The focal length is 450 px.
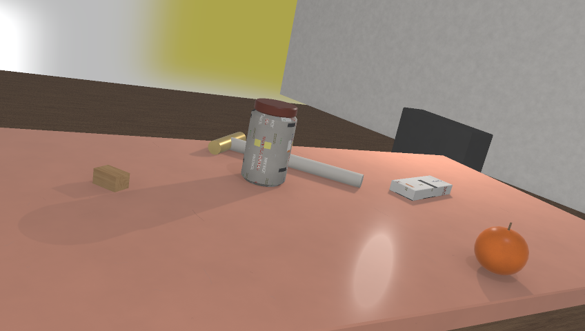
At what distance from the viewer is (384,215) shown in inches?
27.90

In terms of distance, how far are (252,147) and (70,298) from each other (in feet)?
1.25

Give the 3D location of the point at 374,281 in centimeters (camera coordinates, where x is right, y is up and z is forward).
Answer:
(9.1, -13.0, 50.5)

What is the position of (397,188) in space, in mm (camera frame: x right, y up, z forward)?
(192, -42, 825)

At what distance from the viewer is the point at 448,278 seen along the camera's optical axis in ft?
1.79

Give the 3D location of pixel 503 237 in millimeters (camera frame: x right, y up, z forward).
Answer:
(262, -90, 562)

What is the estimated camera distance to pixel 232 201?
645 millimetres

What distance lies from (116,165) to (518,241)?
0.57 meters

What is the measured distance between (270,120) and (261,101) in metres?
0.04

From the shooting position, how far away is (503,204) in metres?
0.90

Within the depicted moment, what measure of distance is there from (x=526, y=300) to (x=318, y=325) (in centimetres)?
29.1

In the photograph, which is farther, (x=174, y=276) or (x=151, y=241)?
(x=151, y=241)

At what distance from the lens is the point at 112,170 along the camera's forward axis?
1.994ft

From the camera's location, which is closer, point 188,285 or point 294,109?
point 188,285

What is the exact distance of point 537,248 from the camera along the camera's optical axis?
27.59 inches

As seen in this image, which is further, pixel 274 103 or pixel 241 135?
pixel 241 135

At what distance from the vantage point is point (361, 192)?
31.24 inches

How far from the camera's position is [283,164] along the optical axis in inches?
28.51

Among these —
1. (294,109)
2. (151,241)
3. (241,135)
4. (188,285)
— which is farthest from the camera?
(241,135)

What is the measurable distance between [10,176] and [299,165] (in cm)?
45.2

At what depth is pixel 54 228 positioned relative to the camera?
480 mm

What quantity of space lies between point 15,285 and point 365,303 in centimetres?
32.0

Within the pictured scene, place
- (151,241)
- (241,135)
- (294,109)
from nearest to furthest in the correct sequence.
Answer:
1. (151,241)
2. (294,109)
3. (241,135)
